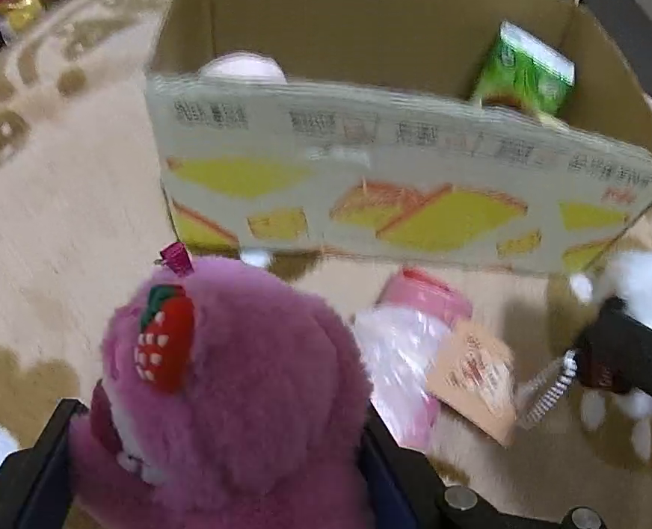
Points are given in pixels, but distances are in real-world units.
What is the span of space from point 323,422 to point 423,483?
24 millimetres

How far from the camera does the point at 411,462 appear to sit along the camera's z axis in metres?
0.090

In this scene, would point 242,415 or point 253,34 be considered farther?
point 253,34

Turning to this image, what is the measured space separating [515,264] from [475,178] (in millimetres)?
86

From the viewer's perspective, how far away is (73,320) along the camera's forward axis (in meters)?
0.203

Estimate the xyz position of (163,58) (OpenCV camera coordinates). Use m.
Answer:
(-0.062, -0.085, 0.166)

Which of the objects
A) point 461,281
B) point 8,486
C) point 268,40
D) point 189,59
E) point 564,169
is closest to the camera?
point 8,486

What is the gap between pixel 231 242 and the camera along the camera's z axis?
0.753 feet

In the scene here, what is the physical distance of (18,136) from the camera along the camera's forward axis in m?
0.261

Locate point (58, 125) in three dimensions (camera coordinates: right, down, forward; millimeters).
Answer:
(-178, -100, 269)

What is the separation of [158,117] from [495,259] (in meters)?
0.187

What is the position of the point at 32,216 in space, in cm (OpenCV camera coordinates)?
(-16.8, -3.1, 22.8)

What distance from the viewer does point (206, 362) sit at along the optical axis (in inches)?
2.83

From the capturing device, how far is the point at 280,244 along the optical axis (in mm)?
232

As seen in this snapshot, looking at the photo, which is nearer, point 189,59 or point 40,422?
point 40,422

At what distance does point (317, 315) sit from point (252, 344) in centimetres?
2.2

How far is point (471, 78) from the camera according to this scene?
303 millimetres

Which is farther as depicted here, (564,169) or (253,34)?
(253,34)

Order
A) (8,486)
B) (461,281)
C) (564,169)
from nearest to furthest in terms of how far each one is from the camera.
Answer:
(8,486) → (564,169) → (461,281)

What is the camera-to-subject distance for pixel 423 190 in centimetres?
19.3

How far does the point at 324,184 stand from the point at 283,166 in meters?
0.020

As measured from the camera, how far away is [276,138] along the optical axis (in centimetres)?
16.4

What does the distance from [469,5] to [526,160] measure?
0.143m
